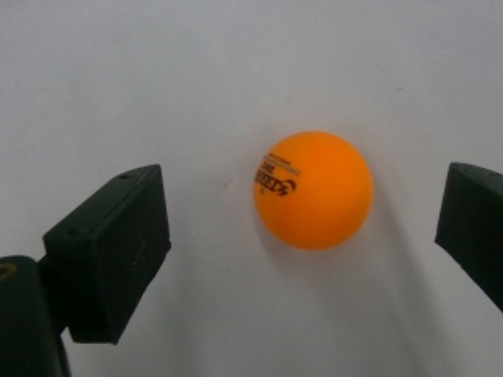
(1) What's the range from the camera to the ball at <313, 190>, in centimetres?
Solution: 10.1
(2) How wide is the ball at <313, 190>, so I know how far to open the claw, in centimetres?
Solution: 3.7
